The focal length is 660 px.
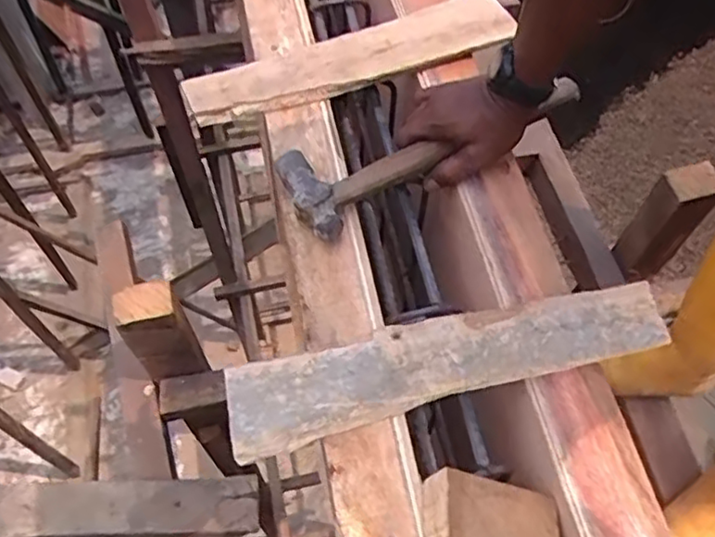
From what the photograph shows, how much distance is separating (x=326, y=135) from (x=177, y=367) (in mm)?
438

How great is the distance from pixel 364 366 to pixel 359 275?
94mm

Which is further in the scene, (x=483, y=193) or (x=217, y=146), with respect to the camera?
(x=217, y=146)

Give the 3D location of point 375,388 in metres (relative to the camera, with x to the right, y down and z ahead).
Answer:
(0.014, 0.094, 0.514)

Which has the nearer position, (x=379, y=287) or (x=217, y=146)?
(x=379, y=287)

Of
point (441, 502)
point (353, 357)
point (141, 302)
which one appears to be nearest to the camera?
point (441, 502)

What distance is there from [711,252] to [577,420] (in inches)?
14.36

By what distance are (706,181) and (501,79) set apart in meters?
0.401

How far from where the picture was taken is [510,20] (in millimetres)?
720

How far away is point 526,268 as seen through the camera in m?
0.580

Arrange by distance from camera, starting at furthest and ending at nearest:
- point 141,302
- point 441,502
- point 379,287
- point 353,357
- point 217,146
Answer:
point 217,146
point 141,302
point 379,287
point 353,357
point 441,502

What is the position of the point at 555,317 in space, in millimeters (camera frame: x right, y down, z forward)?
(163, 40, 543)

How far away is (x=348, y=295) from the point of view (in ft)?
1.867

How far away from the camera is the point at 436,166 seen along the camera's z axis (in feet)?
2.047

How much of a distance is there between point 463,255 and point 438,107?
17.1 cm

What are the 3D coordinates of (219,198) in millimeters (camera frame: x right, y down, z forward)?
(-505, -257, 2419)

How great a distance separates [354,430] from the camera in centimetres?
51.2

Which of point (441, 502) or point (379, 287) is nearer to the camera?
point (441, 502)

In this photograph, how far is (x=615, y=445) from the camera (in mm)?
511

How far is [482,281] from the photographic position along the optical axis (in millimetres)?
717

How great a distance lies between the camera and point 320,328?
0.552 meters

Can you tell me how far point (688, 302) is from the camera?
811mm

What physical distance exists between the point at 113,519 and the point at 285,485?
214 mm
